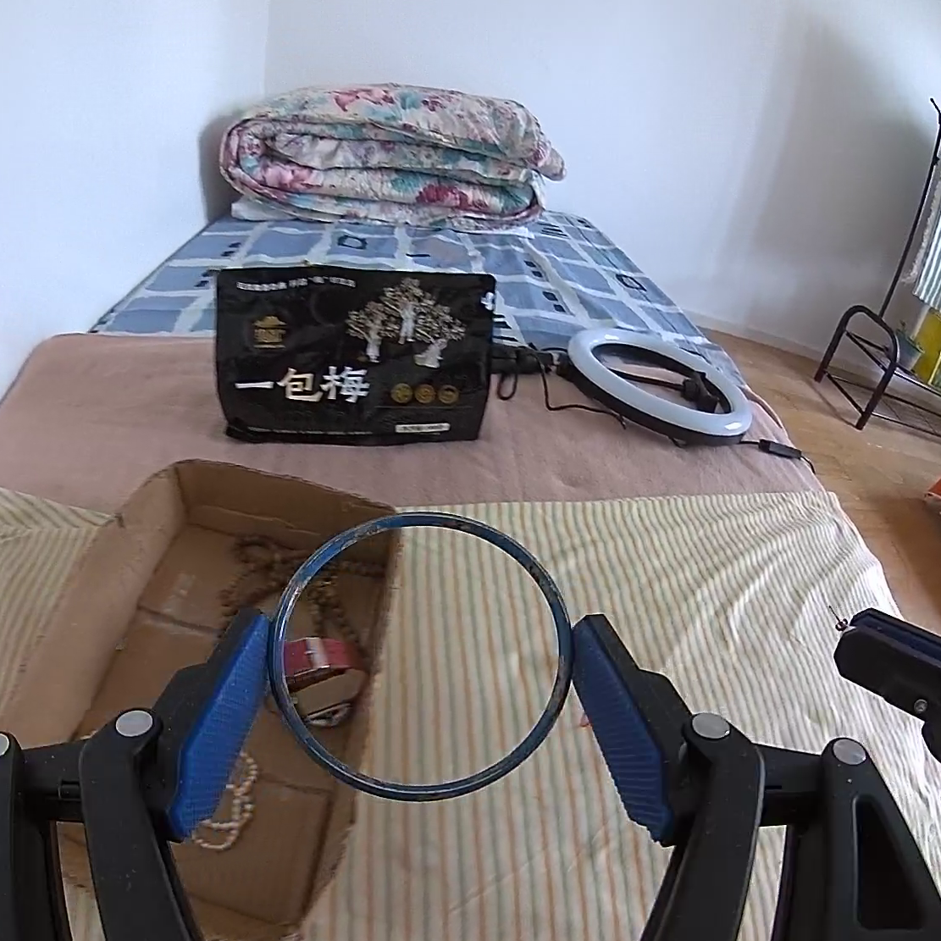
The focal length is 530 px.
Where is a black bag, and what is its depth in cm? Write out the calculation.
Position in the image: (329, 354)
Edge pixels: (216, 351), (489, 360)
Span in the image = √((489 − 216)² + (360 − 351)²) = 273 px
True span ≈ 23.0 cm
Distance from the camera = focal length × true span / span in the image = 530 × 23.0 / 273 = 44.7 cm
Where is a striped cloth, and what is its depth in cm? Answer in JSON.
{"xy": [493, 912], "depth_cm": 20.1}
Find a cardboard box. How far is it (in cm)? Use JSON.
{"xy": [141, 614], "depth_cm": 29.8}
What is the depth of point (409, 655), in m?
0.31
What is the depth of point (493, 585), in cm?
36.0
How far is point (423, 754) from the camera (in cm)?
26.6
